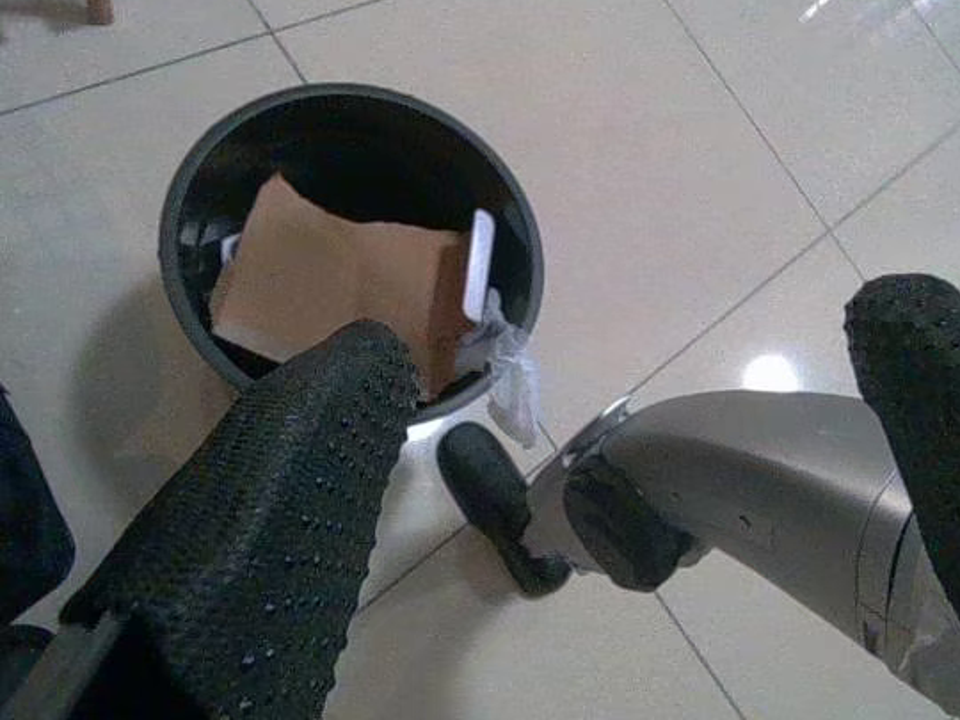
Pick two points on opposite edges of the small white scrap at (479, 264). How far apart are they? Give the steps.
Actual size ≈ 8.2 cm
Endpoints: (473, 320), (485, 210)
Size in the image = √((485 − 473)² + (320 − 210)²) = 111 px
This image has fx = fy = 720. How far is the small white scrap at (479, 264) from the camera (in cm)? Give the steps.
Depth = focal length × actual size / size in the image = 720 × 8.2 / 111 = 53.2 cm
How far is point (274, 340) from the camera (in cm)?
47.7
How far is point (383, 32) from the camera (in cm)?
78.7
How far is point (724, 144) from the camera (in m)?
0.949
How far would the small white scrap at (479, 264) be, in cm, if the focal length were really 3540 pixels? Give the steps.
Depth = focal length × actual size / size in the image = 3540 × 8.2 / 111 = 261.5 cm
